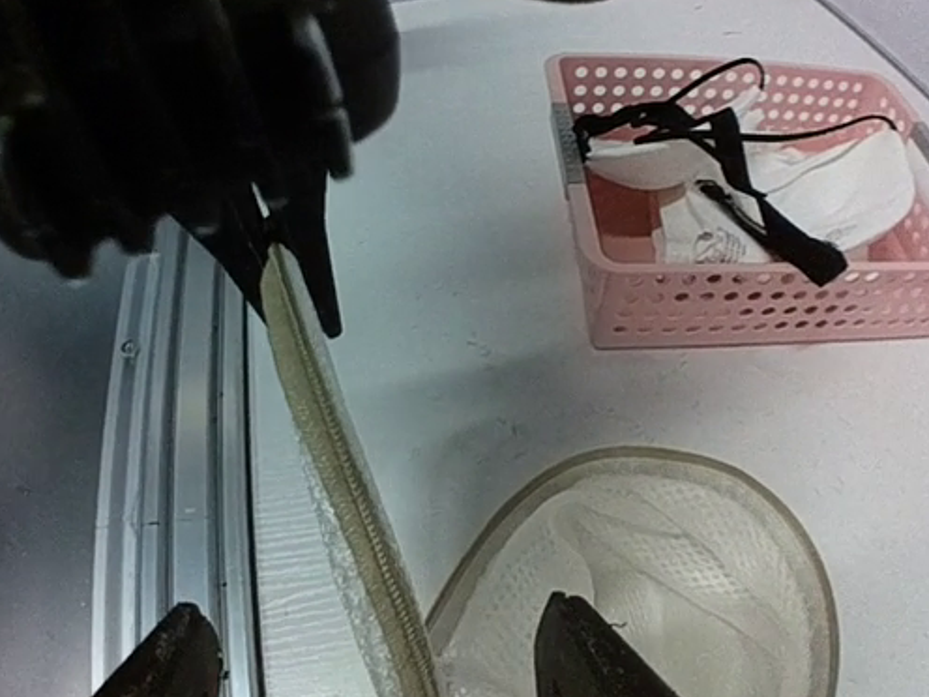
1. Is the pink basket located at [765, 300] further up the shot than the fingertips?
Yep.
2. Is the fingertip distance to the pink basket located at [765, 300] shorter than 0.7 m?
yep
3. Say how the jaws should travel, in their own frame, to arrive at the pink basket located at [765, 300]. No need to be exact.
Go 0.21 m to the right, 0.04 m down and 0.22 m forward.
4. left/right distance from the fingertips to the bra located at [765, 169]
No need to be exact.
0.27 m to the right, more or less.
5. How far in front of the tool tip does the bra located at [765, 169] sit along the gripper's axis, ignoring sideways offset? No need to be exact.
0.33 m ahead.
